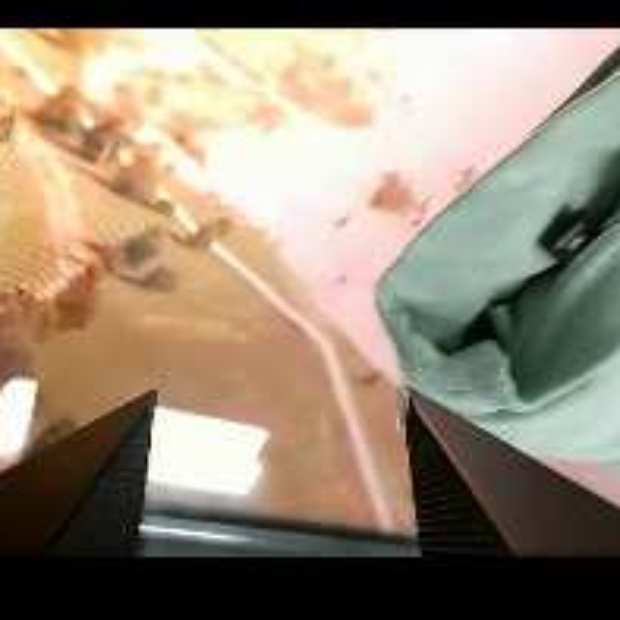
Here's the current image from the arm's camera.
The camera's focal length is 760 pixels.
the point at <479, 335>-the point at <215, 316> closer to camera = the point at <215, 316>
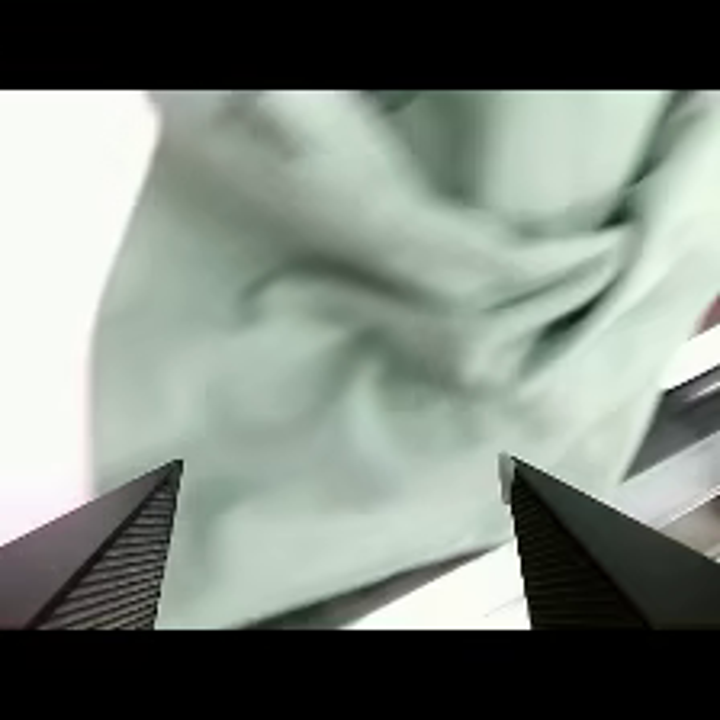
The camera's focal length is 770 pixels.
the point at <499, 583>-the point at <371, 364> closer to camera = the point at <371, 364>
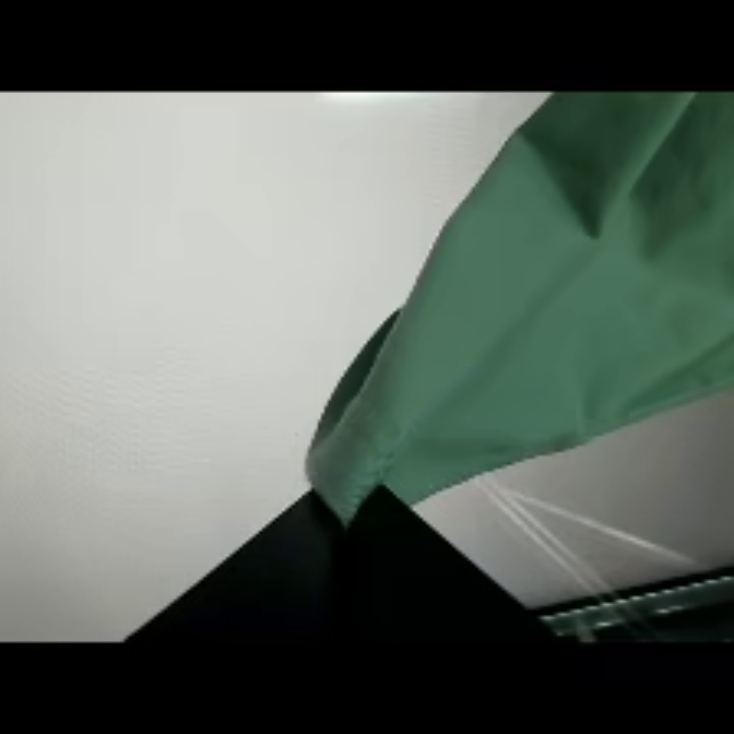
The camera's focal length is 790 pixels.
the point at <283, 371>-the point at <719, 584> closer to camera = the point at <283, 371>
